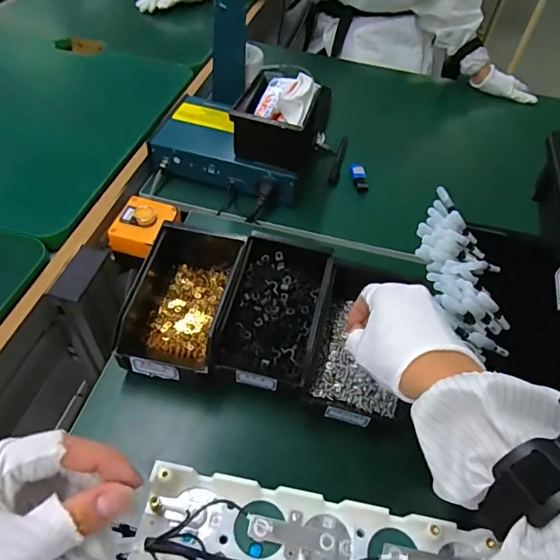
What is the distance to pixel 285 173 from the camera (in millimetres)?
659

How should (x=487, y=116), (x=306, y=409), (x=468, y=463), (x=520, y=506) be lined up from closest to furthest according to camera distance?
1. (x=520, y=506)
2. (x=468, y=463)
3. (x=306, y=409)
4. (x=487, y=116)

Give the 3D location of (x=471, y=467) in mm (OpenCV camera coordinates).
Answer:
(110, 108, 263)

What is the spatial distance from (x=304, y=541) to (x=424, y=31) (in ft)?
3.621

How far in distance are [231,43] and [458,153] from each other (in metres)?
0.596

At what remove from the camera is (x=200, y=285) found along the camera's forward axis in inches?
22.48

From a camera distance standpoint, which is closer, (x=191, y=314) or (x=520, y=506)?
(x=520, y=506)

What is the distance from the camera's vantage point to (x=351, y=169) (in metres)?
0.754

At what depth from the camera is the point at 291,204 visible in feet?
2.258

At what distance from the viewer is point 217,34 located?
2.453 feet

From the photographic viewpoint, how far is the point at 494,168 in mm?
1033

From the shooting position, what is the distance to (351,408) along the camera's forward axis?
18.10 inches

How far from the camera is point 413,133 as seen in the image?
3.680ft

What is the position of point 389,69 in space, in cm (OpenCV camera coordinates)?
(26.1, -50.1, 109.1)

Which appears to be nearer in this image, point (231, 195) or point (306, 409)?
point (306, 409)

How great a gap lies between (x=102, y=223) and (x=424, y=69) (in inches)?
33.80

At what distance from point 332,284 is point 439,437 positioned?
25.2 centimetres

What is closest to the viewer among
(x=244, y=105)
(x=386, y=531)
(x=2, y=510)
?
(x=2, y=510)

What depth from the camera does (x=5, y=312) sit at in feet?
1.627

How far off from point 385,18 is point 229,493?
1097mm

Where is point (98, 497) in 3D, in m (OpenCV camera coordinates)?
(-0.089, 0.107, 0.226)

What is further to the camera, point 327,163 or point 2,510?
point 327,163

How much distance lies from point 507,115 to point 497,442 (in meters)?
0.938
